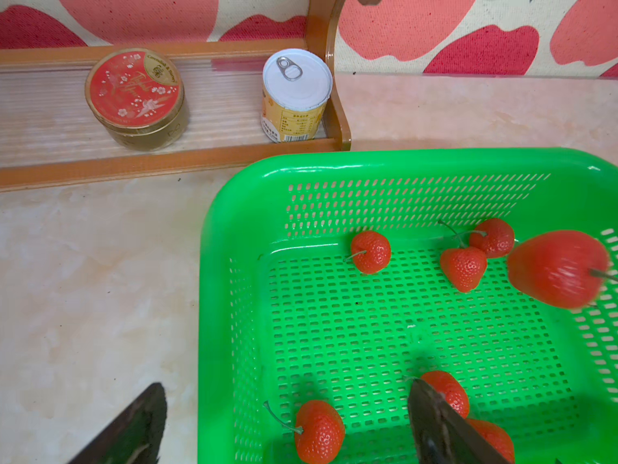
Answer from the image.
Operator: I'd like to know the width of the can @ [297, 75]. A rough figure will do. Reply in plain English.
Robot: The breadth of the can @ [297, 75] is about 7 centimetres.
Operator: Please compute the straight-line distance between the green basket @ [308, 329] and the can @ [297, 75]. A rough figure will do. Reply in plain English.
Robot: Straight-line distance, the green basket @ [308, 329] to the can @ [297, 75]: 24 centimetres.
